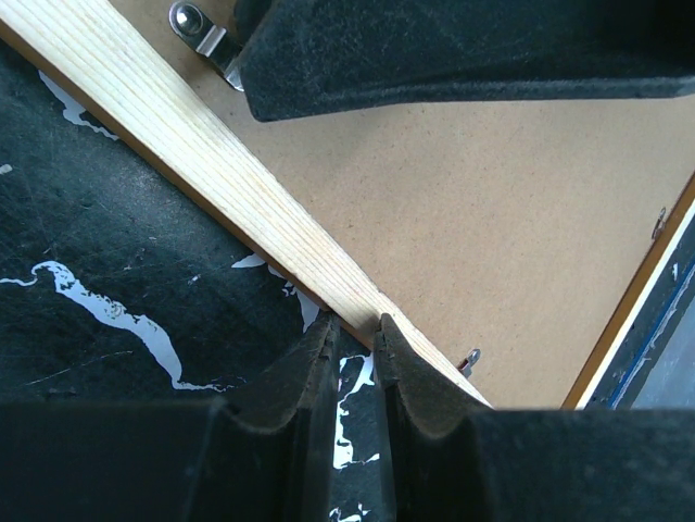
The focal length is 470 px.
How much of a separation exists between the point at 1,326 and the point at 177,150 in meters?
0.06

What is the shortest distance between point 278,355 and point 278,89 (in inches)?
3.69

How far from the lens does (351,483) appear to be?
19.9cm

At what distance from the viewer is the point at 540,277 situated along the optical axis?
0.23 metres

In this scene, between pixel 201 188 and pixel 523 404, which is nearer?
pixel 201 188

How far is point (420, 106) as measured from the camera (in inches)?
5.75

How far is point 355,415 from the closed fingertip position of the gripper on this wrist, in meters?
0.06

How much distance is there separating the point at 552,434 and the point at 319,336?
0.09 metres

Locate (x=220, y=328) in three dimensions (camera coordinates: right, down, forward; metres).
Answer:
(-0.037, 0.020, 0.138)

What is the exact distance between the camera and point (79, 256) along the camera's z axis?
0.11 m

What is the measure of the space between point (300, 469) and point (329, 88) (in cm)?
6.2

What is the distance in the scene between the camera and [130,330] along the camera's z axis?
4.77 inches

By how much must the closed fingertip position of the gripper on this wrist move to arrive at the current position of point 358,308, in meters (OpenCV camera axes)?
(0.002, -0.005, -0.007)

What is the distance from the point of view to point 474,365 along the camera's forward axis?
214 mm

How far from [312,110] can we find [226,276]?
64 mm

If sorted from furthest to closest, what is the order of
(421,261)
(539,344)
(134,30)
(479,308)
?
(539,344) → (479,308) → (421,261) → (134,30)

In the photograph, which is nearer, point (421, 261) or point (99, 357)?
point (99, 357)

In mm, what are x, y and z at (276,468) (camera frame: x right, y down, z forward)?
(-7, 22, 49)

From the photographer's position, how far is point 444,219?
0.556 feet

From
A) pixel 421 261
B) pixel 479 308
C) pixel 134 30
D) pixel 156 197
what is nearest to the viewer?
pixel 134 30

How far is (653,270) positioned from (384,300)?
25.5 cm

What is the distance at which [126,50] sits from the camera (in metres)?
0.09

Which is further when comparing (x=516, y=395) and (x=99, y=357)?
(x=516, y=395)

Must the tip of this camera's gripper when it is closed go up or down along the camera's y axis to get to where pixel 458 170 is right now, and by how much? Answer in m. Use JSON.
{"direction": "up", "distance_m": 0.051}

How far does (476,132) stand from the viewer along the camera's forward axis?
0.544 feet

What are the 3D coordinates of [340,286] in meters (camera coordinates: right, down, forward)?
(-0.002, 0.007, 0.136)

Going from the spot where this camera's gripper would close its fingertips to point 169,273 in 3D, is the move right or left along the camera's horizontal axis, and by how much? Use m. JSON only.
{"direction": "left", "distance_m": 0.048}
